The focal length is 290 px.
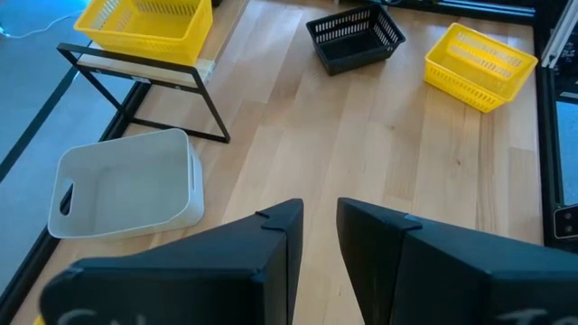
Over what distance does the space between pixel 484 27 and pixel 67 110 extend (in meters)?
2.105

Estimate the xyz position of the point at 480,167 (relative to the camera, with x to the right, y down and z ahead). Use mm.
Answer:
(322, 3, 494)

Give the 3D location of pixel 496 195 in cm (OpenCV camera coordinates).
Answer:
(33.4, 4.8, 47.2)

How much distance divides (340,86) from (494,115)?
29.2cm

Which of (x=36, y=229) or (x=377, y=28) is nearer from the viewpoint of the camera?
(x=377, y=28)

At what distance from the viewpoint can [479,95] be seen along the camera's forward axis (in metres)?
0.520

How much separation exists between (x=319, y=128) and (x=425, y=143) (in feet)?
0.626

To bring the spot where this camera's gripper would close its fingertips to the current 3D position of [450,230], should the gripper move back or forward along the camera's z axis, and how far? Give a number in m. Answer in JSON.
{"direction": "back", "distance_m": 0.046}

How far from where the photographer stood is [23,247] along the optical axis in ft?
4.416

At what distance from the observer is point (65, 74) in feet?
6.245

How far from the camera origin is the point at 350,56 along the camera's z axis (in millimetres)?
556

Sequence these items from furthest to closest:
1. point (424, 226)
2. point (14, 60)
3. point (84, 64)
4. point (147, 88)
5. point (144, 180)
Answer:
point (14, 60) → point (147, 88) → point (144, 180) → point (84, 64) → point (424, 226)

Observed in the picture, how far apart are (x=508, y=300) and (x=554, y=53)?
0.778 m

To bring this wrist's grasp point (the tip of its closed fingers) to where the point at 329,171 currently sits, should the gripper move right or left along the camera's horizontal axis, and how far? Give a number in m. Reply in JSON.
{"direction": "right", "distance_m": 0.055}

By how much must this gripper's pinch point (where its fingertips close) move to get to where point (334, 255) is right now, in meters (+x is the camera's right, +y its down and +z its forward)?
(0.055, 0.118, 0.333)

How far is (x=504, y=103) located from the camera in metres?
0.504

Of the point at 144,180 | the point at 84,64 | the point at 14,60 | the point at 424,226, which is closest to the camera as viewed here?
the point at 424,226

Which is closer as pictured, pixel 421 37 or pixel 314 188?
pixel 314 188

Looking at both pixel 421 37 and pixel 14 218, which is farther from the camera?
pixel 14 218

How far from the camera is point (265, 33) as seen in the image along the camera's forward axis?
65.7 cm

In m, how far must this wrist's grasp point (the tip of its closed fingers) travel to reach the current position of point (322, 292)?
0.355

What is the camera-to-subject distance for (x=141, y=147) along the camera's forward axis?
1.589 feet

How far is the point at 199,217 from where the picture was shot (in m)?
0.466

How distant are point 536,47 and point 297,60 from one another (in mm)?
505

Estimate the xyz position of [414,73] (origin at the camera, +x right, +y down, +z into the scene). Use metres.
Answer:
(0.248, -0.187, 0.589)

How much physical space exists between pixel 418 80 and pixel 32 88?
7.654 feet

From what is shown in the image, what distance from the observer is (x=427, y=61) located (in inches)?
21.18
